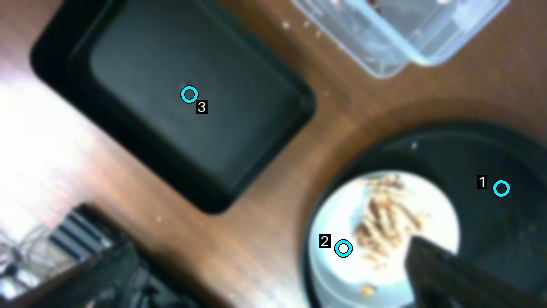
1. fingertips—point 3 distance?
The distance from the fingertips to point 3 is 28.2 cm.
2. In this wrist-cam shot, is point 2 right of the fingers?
yep
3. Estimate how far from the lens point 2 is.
From where the picture was taken, point 2 is about 36.3 cm away.
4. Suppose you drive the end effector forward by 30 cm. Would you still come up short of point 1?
nope
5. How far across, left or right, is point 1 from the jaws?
Taken left-right from the claw, point 1 is located 28.8 cm to the right.
